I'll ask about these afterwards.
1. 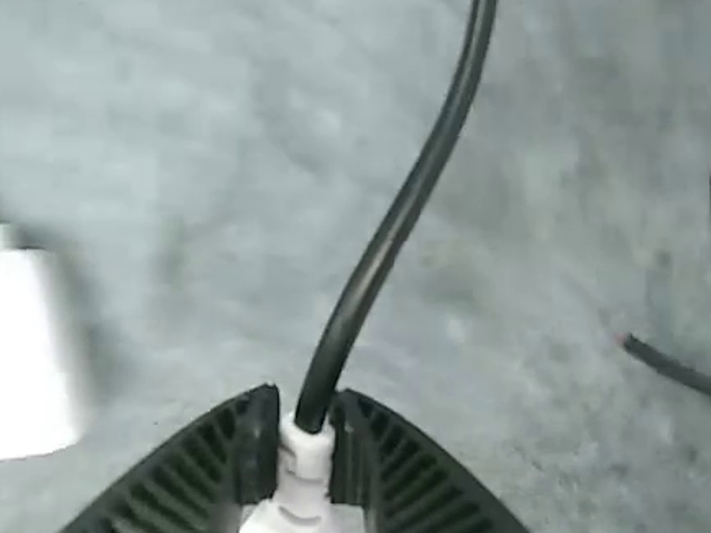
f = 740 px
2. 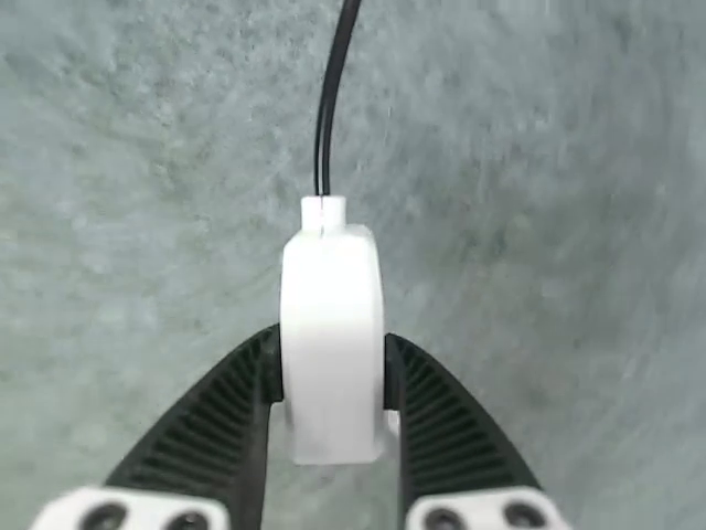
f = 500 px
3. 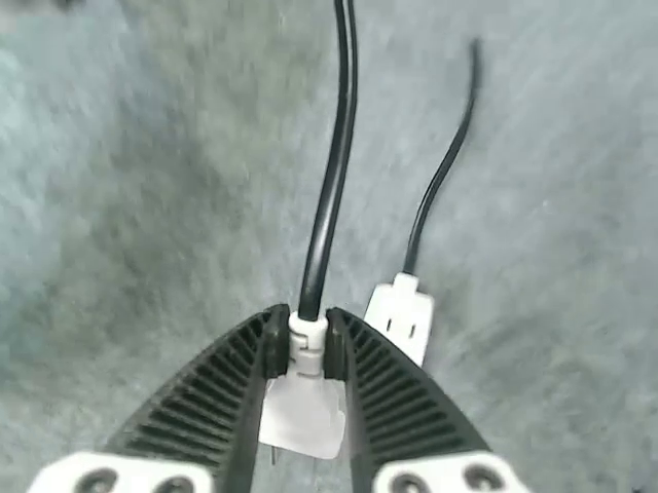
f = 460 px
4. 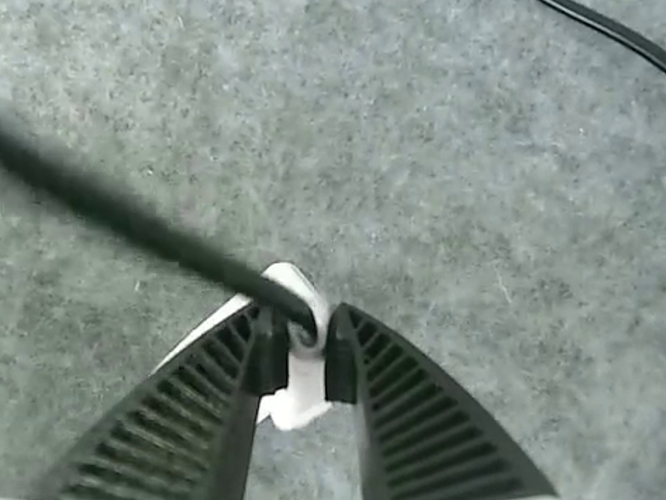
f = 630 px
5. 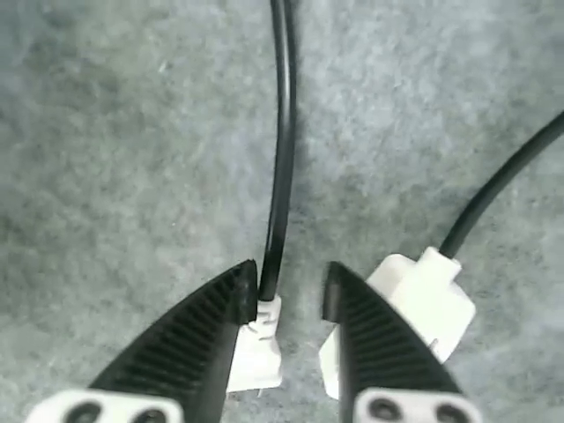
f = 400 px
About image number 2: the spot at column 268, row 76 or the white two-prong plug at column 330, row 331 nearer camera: The white two-prong plug at column 330, row 331.
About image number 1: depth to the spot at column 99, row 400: 19.3 cm.
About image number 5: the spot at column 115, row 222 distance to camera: 12.6 cm.
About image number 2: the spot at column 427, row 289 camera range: 20.6 cm.
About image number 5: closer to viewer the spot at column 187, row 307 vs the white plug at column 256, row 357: The spot at column 187, row 307.
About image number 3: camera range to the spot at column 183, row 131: 23.5 cm.
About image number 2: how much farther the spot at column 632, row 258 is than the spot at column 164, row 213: 2.8 cm.
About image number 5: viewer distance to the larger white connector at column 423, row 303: 11.9 cm.
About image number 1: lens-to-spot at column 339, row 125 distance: 17.7 cm.
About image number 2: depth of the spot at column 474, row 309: 21.1 cm.
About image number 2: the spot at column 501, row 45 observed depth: 19.1 cm.
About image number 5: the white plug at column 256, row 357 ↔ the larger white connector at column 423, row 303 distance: 5.6 cm.
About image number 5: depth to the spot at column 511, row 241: 12.6 cm.
